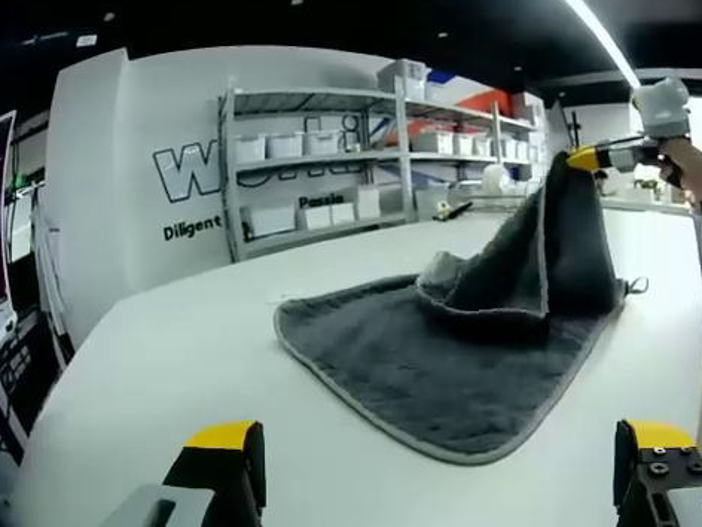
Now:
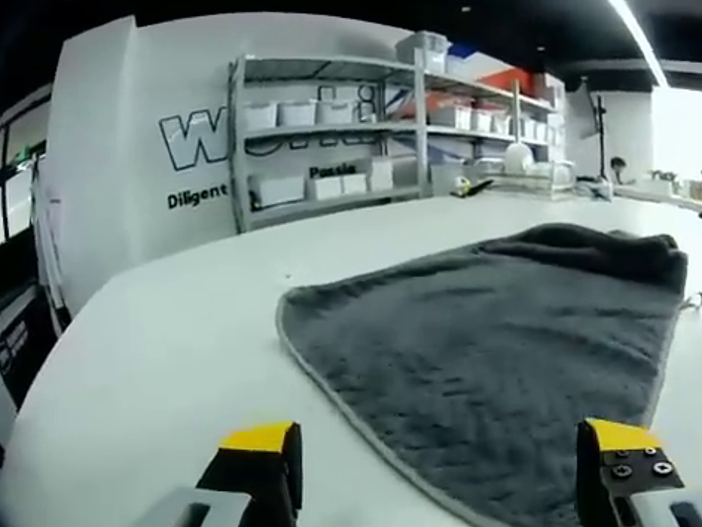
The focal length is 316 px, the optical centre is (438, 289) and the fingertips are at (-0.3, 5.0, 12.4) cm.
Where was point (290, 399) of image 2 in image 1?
[288, 381]
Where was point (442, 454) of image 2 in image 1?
[415, 415]
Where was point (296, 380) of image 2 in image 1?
[293, 368]
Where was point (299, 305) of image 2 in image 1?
[293, 314]
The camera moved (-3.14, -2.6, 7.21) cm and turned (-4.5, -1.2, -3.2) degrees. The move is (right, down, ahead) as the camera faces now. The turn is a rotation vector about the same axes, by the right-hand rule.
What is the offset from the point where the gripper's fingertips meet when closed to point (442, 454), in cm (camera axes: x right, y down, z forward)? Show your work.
Same point in image 1: (415, 415)
Lens distortion: too large to triangulate
Estimated depth ≈ 15.4 cm
Right of the camera ≈ 0.2 cm
Down from the camera ≈ 8.9 cm
Offset = (right, down, depth) − fingertips = (0.2, 8.9, 15.4) − (-0.3, 5.0, 12.4) = (0.5, 3.9, 3.0) cm
Between the fingers? no
